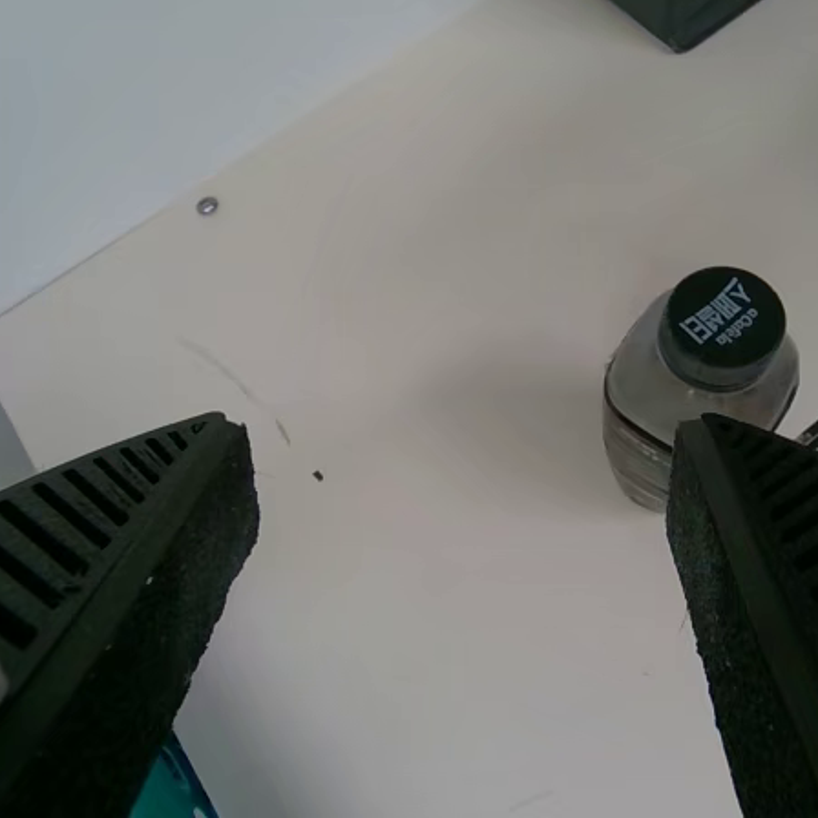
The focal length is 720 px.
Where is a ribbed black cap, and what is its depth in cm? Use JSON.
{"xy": [722, 325], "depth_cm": 22.8}
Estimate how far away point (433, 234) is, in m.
0.45
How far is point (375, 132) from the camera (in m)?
0.48
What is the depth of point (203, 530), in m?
0.10
